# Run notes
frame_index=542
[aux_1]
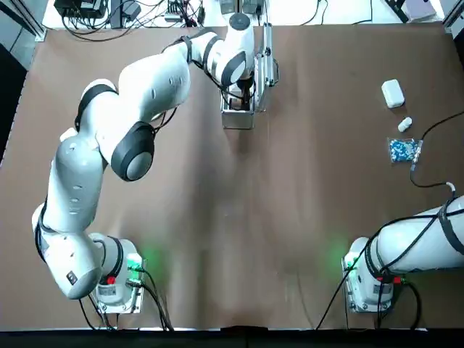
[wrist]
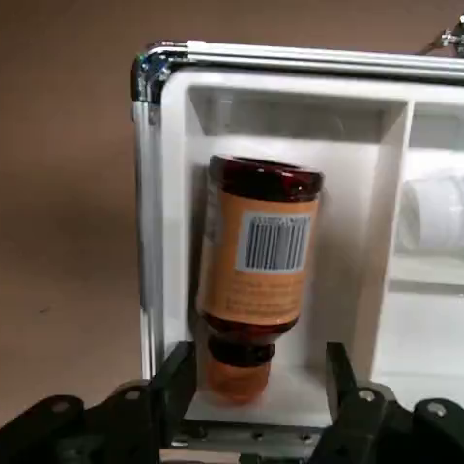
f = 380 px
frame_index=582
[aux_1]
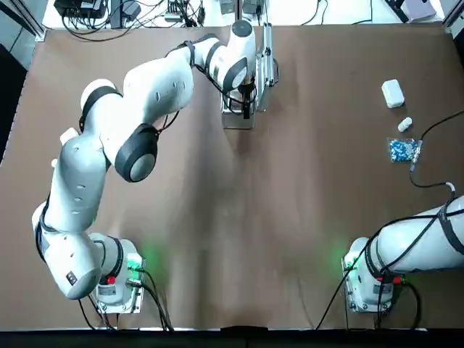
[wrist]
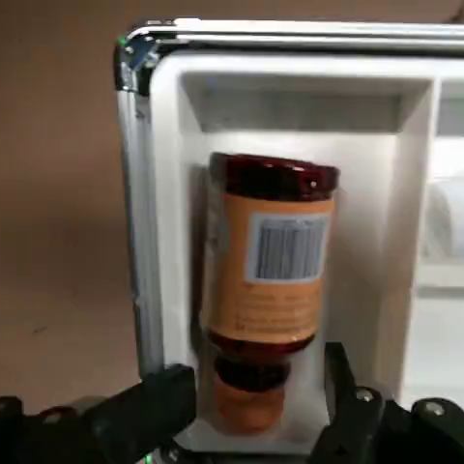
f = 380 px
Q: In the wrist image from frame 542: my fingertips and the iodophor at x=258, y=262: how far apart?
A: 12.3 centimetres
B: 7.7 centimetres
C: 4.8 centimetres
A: C: 4.8 centimetres
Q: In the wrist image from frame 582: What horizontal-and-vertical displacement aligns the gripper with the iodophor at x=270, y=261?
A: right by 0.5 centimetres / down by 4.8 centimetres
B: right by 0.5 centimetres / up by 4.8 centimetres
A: B: right by 0.5 centimetres / up by 4.8 centimetres
